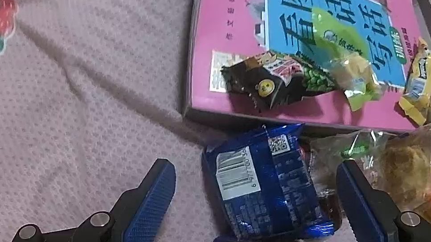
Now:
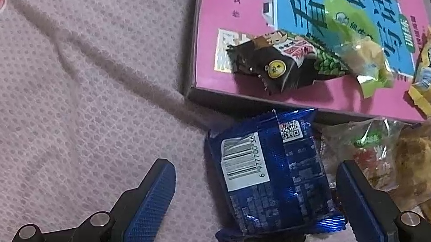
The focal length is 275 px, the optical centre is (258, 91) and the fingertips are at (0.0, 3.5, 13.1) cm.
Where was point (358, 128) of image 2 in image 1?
[346, 140]
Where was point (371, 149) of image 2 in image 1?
[358, 159]
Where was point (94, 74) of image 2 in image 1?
[99, 96]
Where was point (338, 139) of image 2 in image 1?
[327, 151]
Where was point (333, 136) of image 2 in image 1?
[322, 148]
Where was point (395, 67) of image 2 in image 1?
[385, 80]
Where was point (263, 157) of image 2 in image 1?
[254, 168]
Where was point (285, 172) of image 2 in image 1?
[275, 182]
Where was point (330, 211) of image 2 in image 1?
[318, 217]
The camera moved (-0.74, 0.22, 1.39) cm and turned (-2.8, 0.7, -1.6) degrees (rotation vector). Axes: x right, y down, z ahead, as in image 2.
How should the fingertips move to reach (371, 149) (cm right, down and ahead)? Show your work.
Same point in image 1: (358, 159)
Lens distortion: large, but it has little effect on this depth
With the camera's turn undone = (358, 159) rotated by (2.8, -0.7, 1.6) degrees = (351, 147)
Parallax in x = 351 - 371 = -20 px
Pixels from centre = 351 - 258 = 93 px
Depth = (focal length * move right - pixels from centre * move ahead) / parallax = (275 * (-0.74) - 93 * 1.39) / (-20) = (-203.5 - 129.27) / (-20) = -332.77 / (-20) = 16.6 cm
Right of the camera ~ 7.4 cm
Down from the camera ~ 3.8 cm
From the fingertips = (right, down, depth) - fingertips = (7.4, 3.8, 16.6) - (0.0, 3.5, 13.1) = (7.4, 0.3, 3.5) cm
Between the fingers? no
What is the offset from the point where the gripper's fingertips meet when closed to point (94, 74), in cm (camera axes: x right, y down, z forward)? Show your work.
Same point in image 1: (99, 96)
Lens distortion: too large to triangulate
Depth by eye ~ 13.1 cm
Right of the camera ~ -9.0 cm
Down from the camera ~ -0.9 cm
From the fingertips = (right, down, depth) - fingertips = (-9.0, -0.9, 13.1) - (0.0, 3.5, 13.1) = (-9.0, -4.4, 0.0) cm
Between the fingers? no
